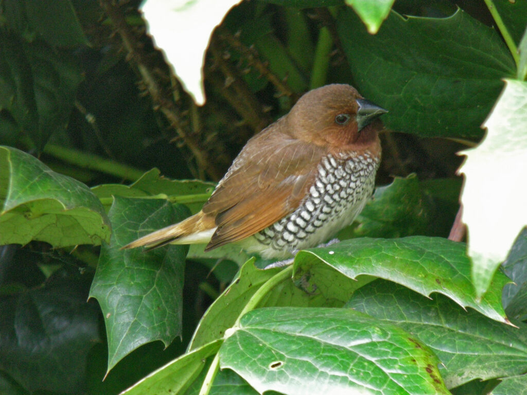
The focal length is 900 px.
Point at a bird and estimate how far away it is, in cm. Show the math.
Pixel: (291, 180)
Edges: (125, 248), (386, 111)
Span in the image = √((386 − 125)² + (248 − 111)²) = 295 px
True span ≈ 11.4 cm
Depth = focal length × true span / span in the image = 900 × 11.4 / 295 = 34.8 cm
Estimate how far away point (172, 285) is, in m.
0.300
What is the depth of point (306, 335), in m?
0.247
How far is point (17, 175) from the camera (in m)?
0.260
